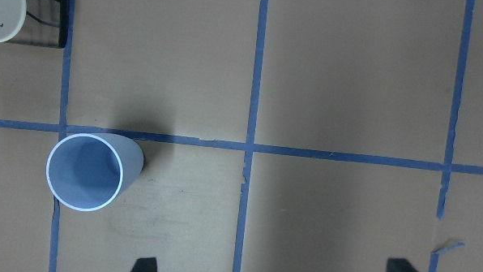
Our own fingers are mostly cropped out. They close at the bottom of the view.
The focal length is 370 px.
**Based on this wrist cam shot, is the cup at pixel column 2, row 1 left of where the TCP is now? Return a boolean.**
true

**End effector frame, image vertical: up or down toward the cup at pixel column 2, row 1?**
up

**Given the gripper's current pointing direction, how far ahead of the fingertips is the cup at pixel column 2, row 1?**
22.2 centimeters

